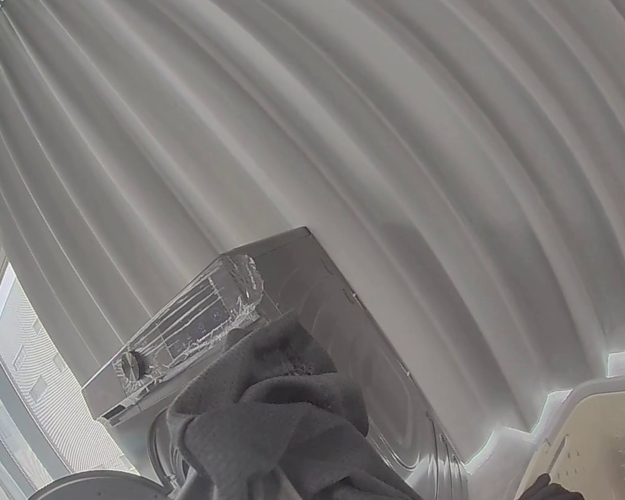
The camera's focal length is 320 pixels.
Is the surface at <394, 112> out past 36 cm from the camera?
Yes.
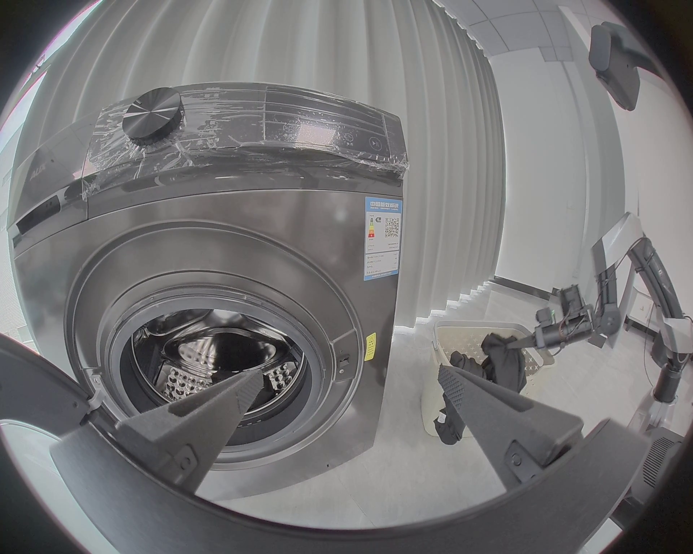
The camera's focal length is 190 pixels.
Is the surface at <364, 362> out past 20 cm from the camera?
Yes.
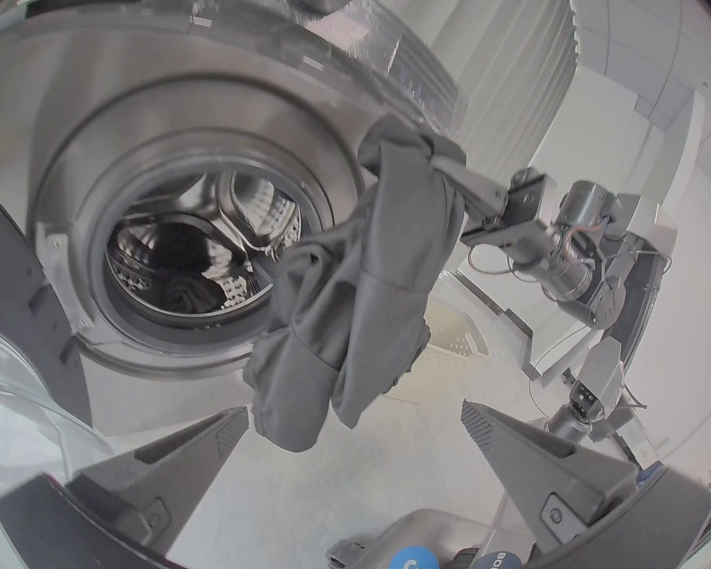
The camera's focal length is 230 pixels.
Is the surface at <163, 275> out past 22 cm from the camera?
Yes.
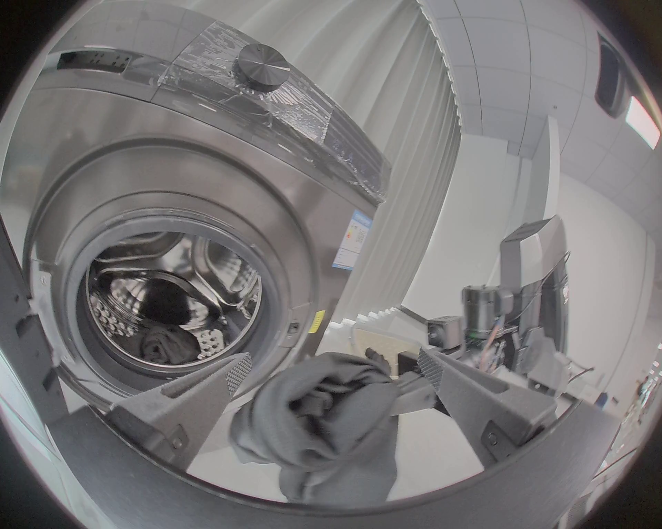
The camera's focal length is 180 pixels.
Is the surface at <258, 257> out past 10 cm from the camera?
Yes.
